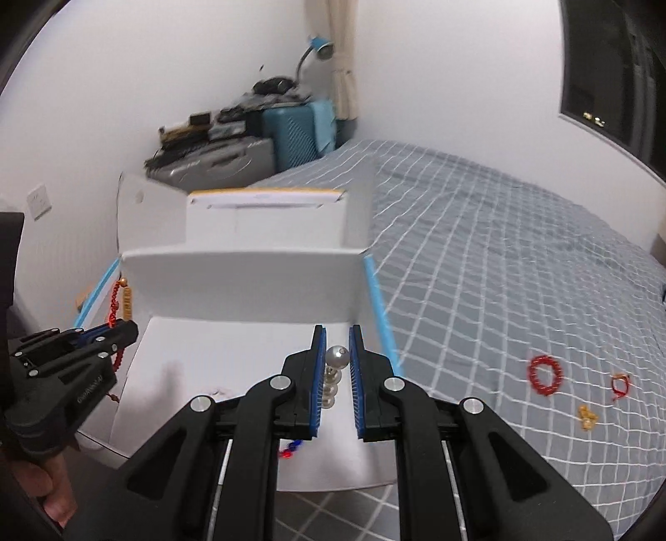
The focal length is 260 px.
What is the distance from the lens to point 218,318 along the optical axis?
13.18 inches

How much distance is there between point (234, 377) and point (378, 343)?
186mm

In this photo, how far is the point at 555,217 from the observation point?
0.685m

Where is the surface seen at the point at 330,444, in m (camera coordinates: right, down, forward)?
(-0.010, 0.179, 0.223)

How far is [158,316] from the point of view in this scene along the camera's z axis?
1.071ft

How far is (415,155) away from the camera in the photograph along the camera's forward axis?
0.989 metres

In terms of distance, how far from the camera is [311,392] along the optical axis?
7.3 centimetres

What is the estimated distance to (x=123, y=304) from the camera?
0.495ft

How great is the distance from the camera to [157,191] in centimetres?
34.4

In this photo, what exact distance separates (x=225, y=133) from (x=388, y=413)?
970 mm

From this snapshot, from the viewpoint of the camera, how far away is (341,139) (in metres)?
1.235

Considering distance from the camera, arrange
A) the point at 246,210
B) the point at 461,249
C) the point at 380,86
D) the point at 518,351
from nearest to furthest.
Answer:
the point at 518,351 < the point at 246,210 < the point at 461,249 < the point at 380,86

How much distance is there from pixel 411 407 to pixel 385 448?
21.0cm

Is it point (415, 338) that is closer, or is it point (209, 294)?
point (209, 294)

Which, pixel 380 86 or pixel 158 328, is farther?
pixel 380 86

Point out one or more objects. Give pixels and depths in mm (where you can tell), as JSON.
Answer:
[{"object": "small red cord", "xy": [621, 383]}, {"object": "red bead ring", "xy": [545, 375]}, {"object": "bed", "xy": [520, 271], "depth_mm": 500}, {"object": "pearl string", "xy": [336, 358]}]

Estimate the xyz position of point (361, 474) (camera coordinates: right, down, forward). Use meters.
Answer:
(0.021, 0.203, 0.197)

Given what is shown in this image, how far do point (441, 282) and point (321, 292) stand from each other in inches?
9.37
